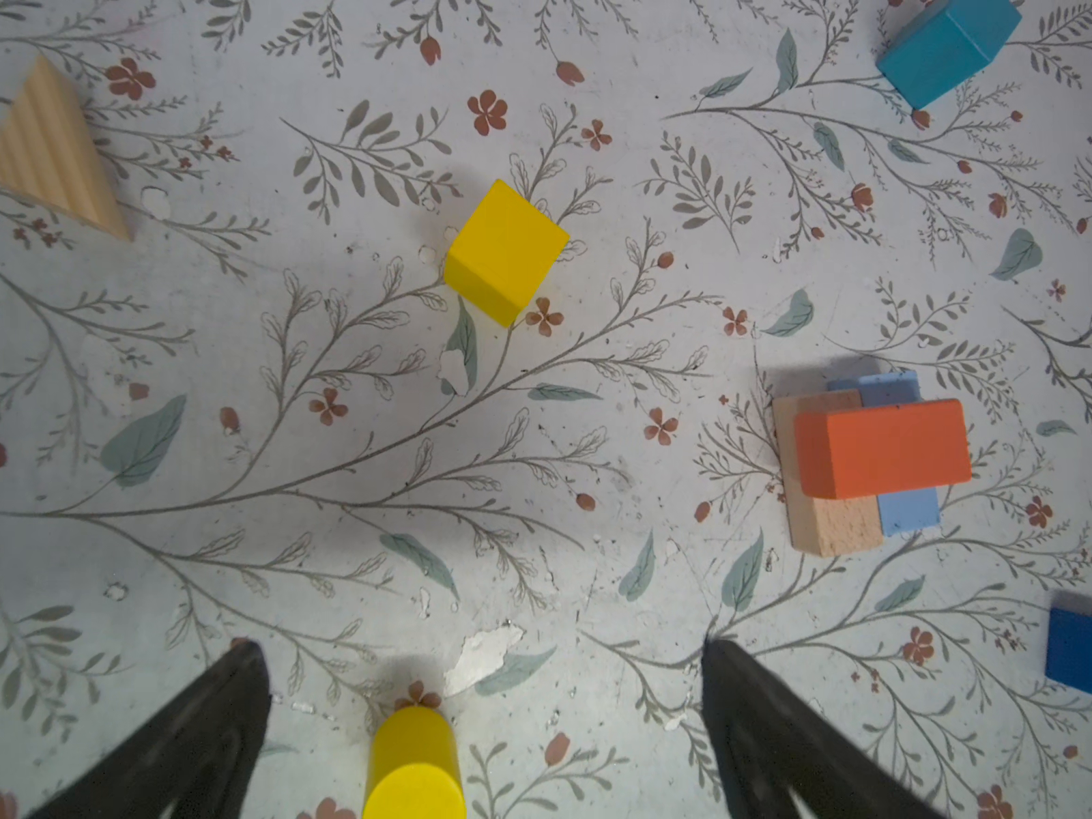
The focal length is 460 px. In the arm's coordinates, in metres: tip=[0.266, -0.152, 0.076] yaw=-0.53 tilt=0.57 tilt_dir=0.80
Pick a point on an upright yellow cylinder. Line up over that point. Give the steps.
Upright yellow cylinder: pixel (416, 762)
Spot straight below the gripper: (454, 573)
Error right in the image ≈ -0.012 m
Error up in the image ≈ -0.042 m
Image right, in the arm's axes = (cos(yaw), sin(yaw)) = (cos(-0.53), sin(-0.53)) = (0.863, -0.506)
Image up, in the arm's axes = (-sin(yaw), cos(yaw)) = (0.506, 0.863)
Move = error right · image right + error up · image up = -0.012 · (0.863, -0.506) + (-0.042) · (0.506, 0.863) = (-0.032, -0.030) m
Goal = tip + move = (0.266, -0.152) + (-0.032, -0.030) = (0.234, -0.182) m
Length of the move = √((-0.032)² + (-0.030)²) = 0.044 m
Lined up already (within 0.02 m)? 0.044 ≥ 0.02, so no
